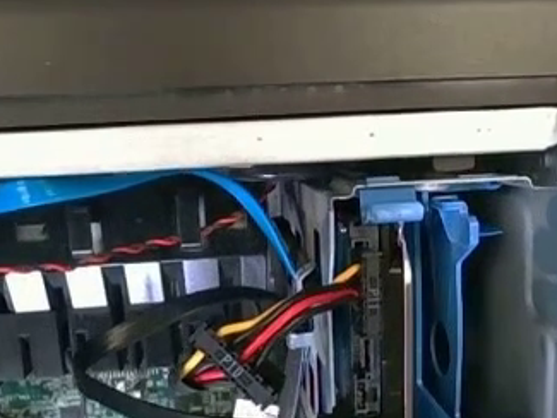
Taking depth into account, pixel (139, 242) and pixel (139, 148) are 7.3cm apart.
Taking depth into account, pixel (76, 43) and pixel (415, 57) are 8.2cm apart.
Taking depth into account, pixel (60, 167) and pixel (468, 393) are 18.3cm apart.
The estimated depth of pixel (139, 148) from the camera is 16.8cm.
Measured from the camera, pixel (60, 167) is 16.7cm away.
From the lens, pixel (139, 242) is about 23.5cm away.
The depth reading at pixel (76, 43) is 16.3cm.
